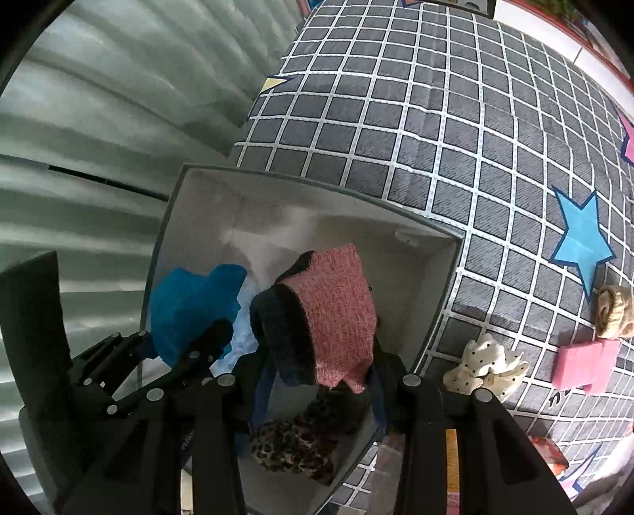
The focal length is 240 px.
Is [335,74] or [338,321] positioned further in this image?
[335,74]

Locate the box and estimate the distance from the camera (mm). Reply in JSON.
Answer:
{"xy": [436, 301], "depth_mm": 116}

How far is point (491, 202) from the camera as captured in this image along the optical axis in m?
0.180

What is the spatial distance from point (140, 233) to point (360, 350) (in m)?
0.770

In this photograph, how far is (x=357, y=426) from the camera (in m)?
0.180

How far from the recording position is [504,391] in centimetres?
13.0

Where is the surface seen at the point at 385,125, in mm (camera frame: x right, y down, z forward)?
(66, -145, 208)

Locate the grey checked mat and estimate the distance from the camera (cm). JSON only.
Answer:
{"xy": [396, 119], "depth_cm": 20.4}

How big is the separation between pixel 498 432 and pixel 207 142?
3.071 feet

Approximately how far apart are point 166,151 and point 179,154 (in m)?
0.053

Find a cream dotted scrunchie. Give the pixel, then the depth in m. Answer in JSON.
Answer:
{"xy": [484, 369], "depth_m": 0.142}

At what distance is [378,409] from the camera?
0.074 metres

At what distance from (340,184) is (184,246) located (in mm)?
154

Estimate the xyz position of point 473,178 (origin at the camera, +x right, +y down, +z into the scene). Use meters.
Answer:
(0.144, -0.086, 0.185)

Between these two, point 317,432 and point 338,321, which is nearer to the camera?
point 338,321

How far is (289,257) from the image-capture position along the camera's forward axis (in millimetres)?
230

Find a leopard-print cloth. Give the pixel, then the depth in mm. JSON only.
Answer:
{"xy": [293, 444], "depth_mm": 162}

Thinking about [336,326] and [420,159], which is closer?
[336,326]

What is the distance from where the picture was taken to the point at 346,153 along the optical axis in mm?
219

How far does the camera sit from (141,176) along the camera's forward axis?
0.521 m

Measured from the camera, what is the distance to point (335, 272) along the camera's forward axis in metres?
0.100
